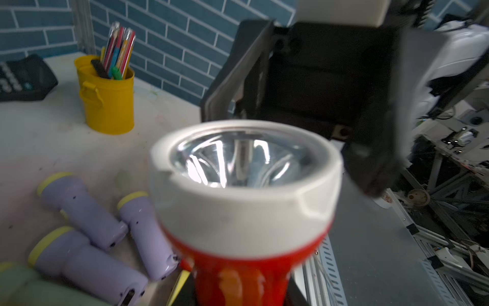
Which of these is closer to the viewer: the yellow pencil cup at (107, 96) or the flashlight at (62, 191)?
flashlight
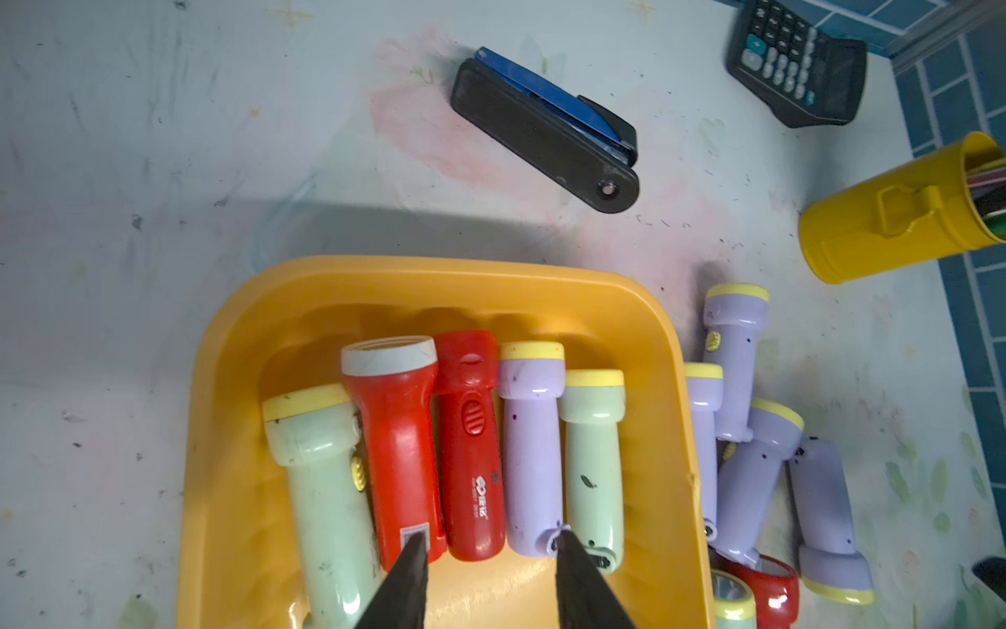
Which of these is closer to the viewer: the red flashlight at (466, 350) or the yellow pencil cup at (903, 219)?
red flashlight
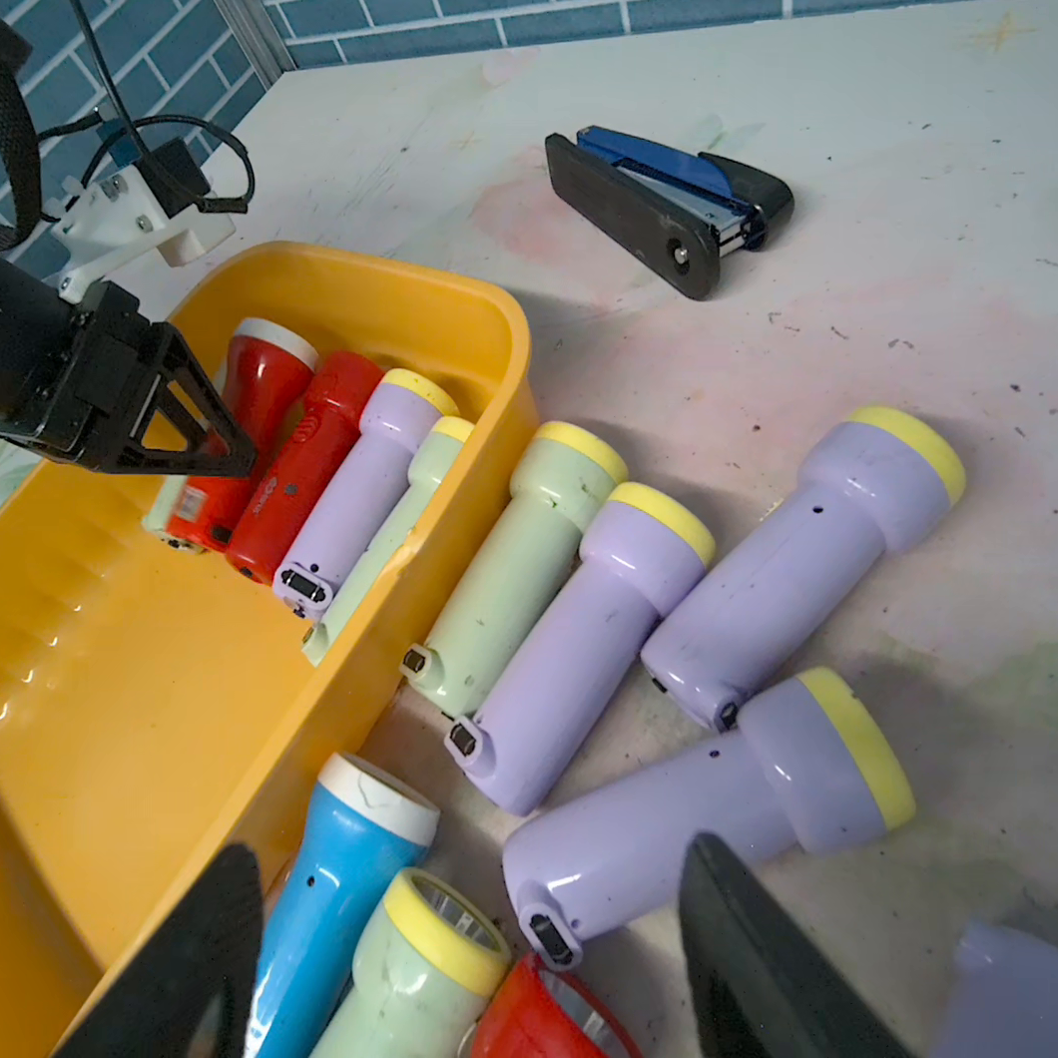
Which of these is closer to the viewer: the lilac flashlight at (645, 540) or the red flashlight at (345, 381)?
lilac flashlight
